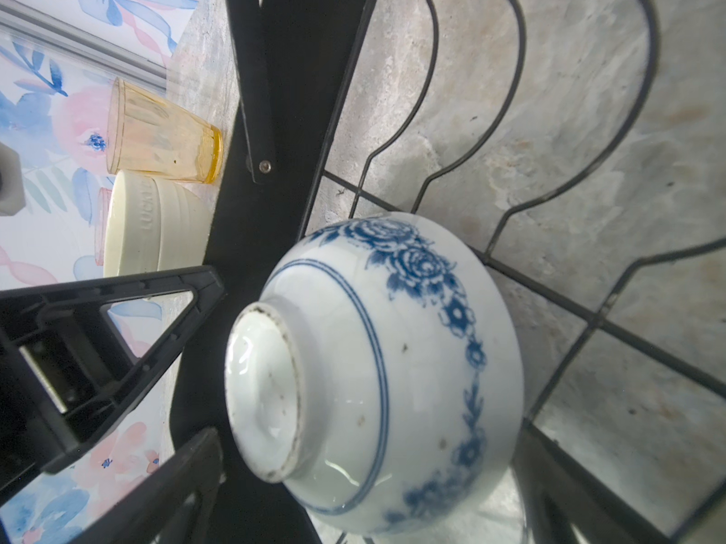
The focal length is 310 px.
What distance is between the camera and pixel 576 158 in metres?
0.106

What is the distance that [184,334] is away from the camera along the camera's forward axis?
0.470 feet

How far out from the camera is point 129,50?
536 mm

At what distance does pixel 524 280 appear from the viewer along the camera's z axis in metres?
0.117

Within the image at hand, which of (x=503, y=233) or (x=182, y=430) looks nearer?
(x=503, y=233)

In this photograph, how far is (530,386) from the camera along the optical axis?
0.114 metres

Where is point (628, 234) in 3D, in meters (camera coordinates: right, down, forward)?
(0.084, -0.011, 0.095)

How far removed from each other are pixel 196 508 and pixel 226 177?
13.3cm

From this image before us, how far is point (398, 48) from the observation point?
0.166 metres

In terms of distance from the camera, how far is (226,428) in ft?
0.616

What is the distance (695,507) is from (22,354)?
0.222 meters

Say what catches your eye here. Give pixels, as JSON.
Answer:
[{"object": "blue-and-white patterned bowl", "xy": [381, 359]}]

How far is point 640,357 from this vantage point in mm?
92

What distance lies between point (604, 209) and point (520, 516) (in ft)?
0.356

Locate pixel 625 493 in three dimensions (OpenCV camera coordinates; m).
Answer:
(0.082, 0.064, 0.094)

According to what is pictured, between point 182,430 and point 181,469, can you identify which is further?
point 182,430

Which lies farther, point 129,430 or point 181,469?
point 129,430

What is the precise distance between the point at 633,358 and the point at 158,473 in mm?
136
